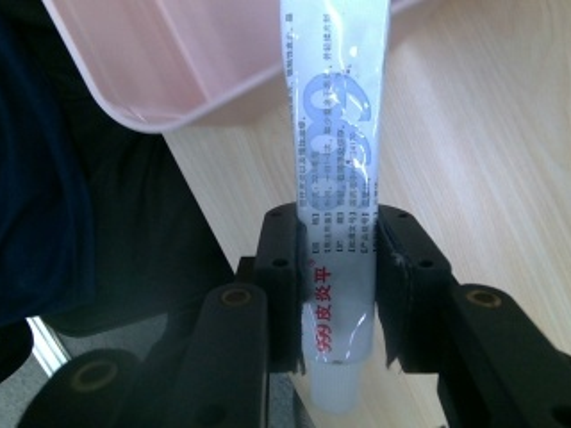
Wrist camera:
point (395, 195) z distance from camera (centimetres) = 26.7
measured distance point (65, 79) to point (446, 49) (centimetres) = 30.4
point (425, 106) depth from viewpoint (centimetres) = 25.2
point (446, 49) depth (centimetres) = 24.3
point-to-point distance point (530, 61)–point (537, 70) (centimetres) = 0.7
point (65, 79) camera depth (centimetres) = 33.4
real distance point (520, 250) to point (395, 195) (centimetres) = 9.5
